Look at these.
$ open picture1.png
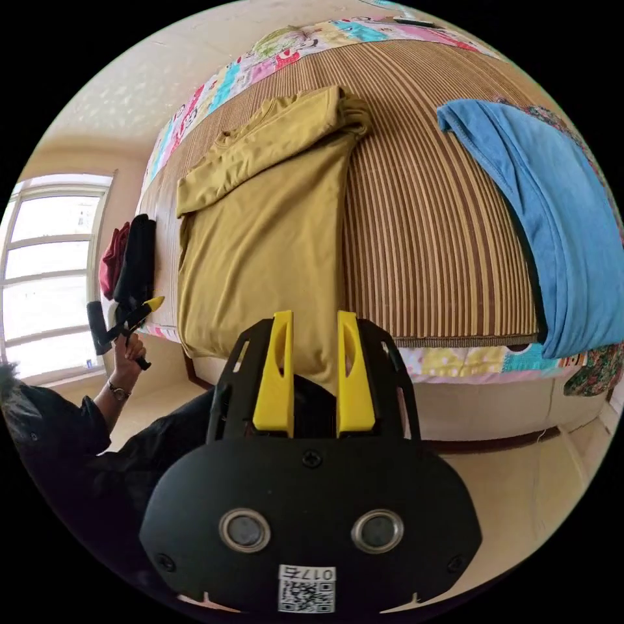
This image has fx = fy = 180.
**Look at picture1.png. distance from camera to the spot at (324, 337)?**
around 23.8 centimetres

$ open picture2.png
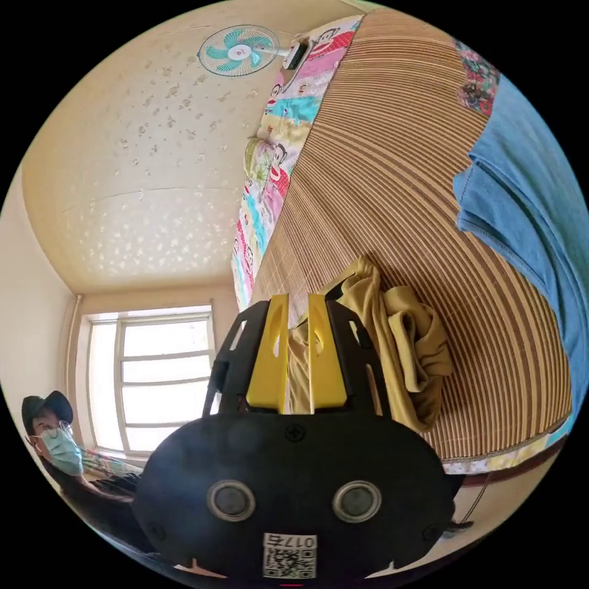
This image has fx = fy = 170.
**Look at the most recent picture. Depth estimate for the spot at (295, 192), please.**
around 47.0 centimetres

